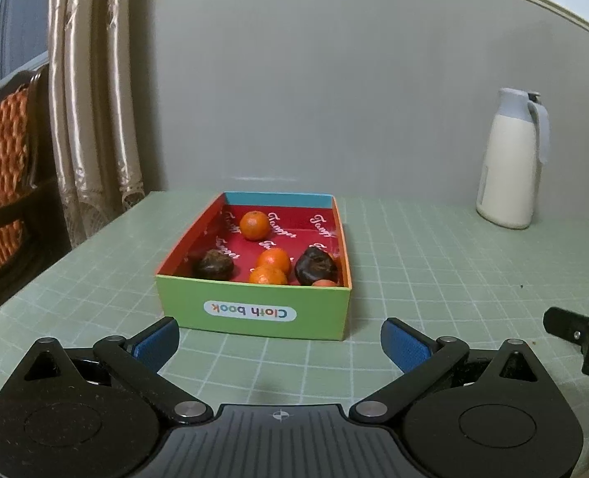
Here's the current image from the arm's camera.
How far apart, point to point, are the open cardboard box @ (255,311) and the spot at (167,73)? ~619 mm
Tell me how far into the scene the open cardboard box @ (255,311) sits, measured from the camera. ~246 mm
Tell me how far it is between the spot at (351,334) and the spot at (462,276). ~187 mm
Report the depth value at the spot at (351,334). ~267 mm
Camera distance of the spot at (136,257)? ~381 mm
Do you think the spot at (137,39) or the spot at (462,276) is closer to the camera? the spot at (462,276)
From where this photo was taken, how far away is the spot at (167,73)? ~593 mm
